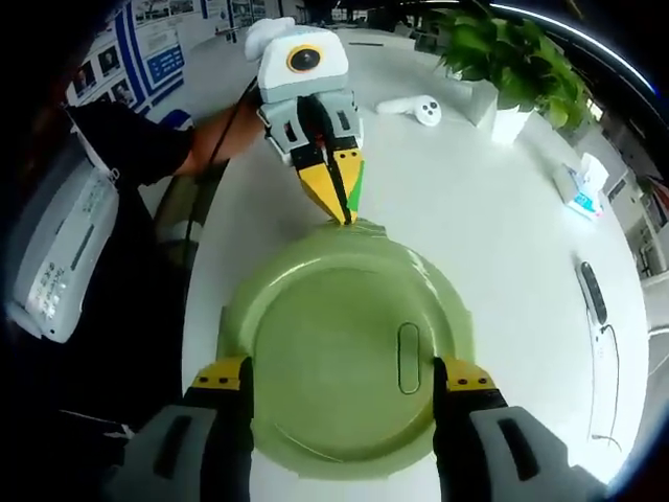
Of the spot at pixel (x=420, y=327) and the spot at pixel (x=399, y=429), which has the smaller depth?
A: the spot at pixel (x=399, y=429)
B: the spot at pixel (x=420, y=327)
A

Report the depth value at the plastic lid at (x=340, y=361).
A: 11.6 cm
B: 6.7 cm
A

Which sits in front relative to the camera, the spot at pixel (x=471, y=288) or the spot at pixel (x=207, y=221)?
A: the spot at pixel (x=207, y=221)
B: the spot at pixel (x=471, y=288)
B

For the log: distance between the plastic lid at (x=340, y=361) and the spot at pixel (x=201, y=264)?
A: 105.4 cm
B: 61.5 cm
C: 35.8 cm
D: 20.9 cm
D

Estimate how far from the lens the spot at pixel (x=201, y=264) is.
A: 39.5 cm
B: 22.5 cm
B

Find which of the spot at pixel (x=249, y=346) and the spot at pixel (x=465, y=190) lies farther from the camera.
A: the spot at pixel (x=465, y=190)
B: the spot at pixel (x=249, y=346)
A

